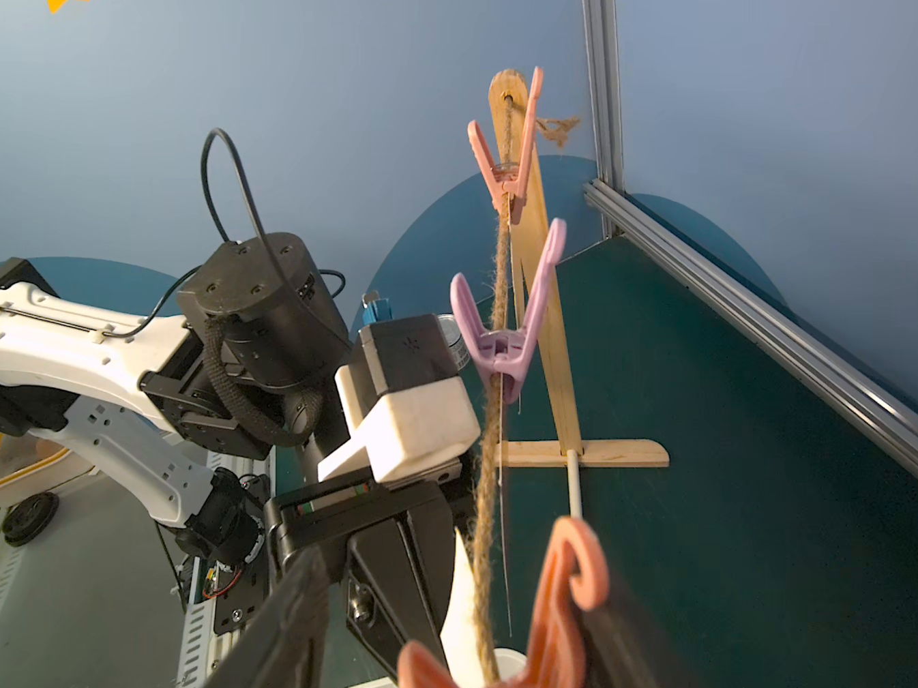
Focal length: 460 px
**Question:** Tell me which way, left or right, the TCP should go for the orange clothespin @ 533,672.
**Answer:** right

